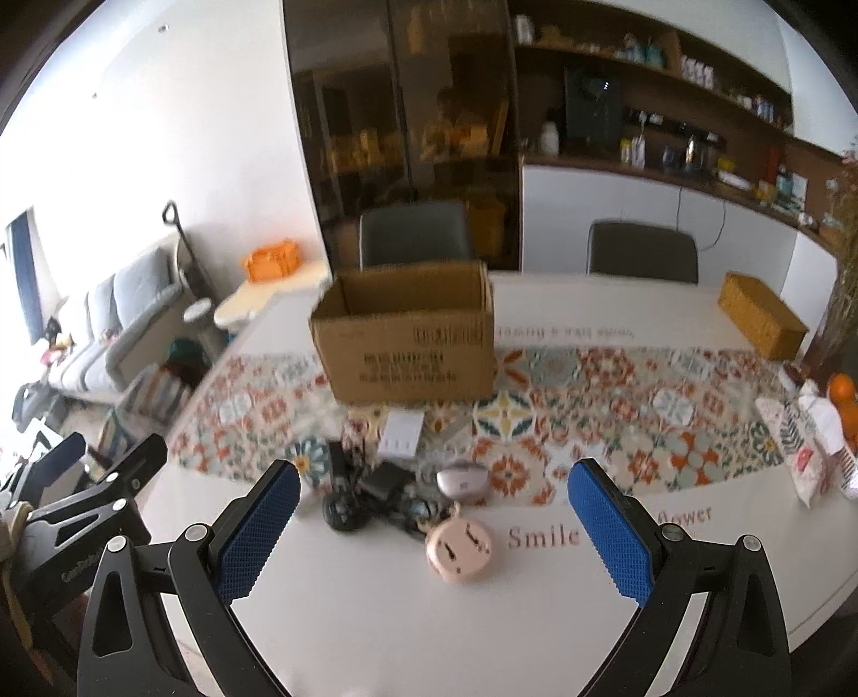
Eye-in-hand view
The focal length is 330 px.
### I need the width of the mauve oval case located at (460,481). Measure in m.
Roughly 0.059 m

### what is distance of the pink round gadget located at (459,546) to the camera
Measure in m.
Roughly 0.284 m

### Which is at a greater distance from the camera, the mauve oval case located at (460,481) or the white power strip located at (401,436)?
The white power strip

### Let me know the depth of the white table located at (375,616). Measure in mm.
Roughly 261 mm

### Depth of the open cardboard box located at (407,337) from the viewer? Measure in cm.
Roughly 39.5 cm

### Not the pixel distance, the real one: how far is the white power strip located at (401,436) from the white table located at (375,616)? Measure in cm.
Roughly 22.7 cm

